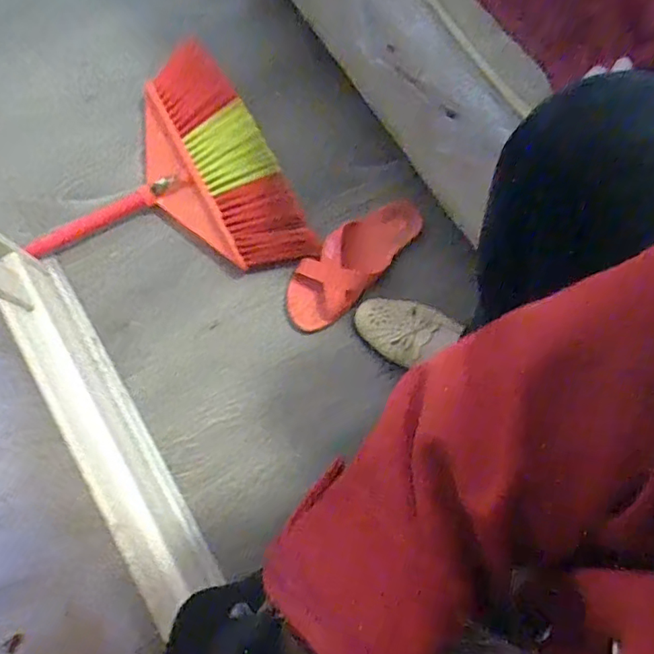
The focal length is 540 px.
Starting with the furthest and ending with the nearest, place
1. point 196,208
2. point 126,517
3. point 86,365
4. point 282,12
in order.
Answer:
point 282,12 → point 196,208 → point 86,365 → point 126,517

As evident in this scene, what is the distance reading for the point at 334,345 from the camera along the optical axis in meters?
0.694

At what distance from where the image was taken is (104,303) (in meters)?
0.729

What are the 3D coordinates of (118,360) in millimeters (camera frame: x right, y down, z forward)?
(-275, 45, 710)

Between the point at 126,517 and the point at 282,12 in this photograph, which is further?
the point at 282,12

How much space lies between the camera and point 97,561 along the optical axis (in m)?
0.452

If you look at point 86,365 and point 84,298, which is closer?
point 86,365

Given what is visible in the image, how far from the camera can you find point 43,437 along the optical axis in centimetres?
48.3

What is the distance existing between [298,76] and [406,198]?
0.291 m

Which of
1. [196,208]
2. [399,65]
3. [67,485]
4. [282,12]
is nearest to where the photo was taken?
[67,485]

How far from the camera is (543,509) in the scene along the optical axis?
0.226m

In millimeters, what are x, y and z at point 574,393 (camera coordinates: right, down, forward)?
(104, 28, 226)

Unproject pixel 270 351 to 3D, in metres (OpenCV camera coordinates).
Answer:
(-0.074, 0.032, 0.706)

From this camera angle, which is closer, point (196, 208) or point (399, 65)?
point (399, 65)

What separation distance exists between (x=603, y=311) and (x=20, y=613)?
0.365 meters

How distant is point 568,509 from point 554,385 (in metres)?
0.051

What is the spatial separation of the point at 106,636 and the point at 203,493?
10.23 inches

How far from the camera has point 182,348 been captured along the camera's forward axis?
0.712 m

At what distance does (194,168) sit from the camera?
0.736m

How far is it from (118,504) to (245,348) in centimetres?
25.1

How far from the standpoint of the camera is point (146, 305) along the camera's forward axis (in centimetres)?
72.3

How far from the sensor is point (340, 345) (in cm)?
69.2

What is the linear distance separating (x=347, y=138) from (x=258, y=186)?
0.248m
